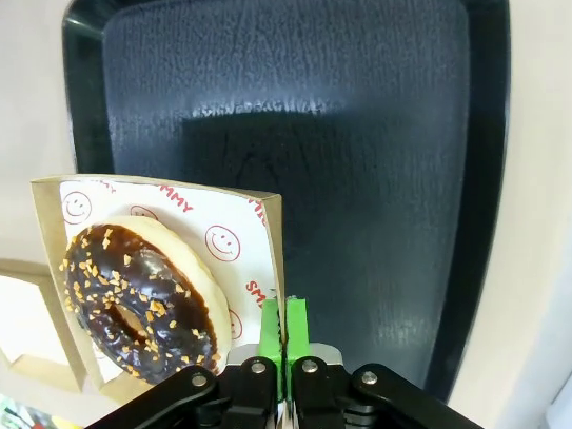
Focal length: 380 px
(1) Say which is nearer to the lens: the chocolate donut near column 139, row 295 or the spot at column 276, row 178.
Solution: the chocolate donut near column 139, row 295
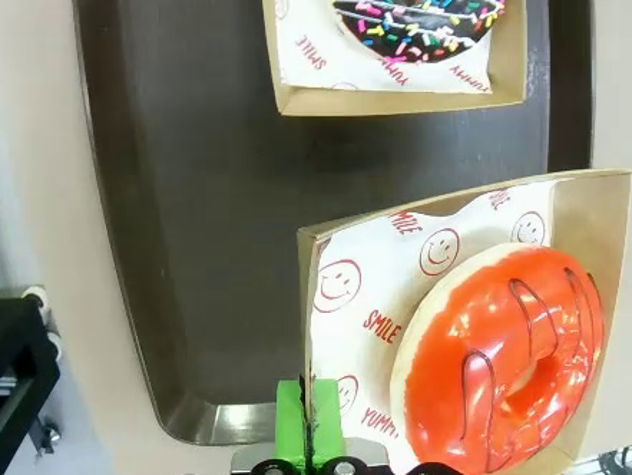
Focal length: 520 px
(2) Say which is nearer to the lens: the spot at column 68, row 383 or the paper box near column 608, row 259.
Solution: the paper box near column 608, row 259
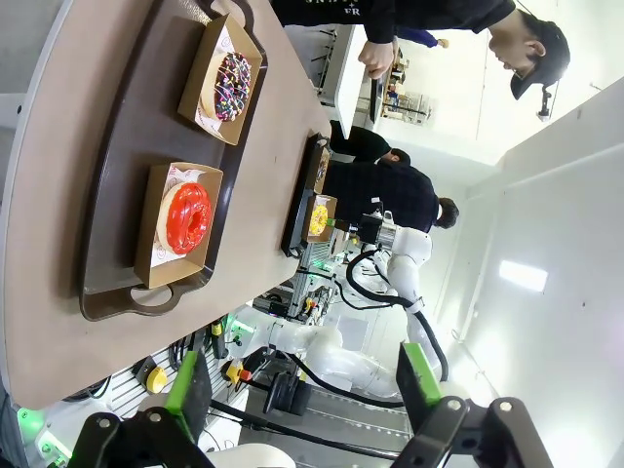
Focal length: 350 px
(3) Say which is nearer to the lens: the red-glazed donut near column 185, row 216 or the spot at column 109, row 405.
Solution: the red-glazed donut near column 185, row 216
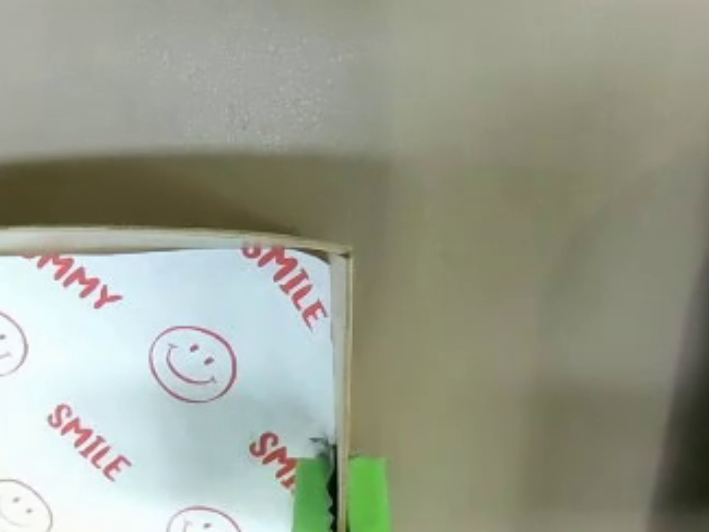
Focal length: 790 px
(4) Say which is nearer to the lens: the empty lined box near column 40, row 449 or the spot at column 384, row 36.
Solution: the spot at column 384, row 36
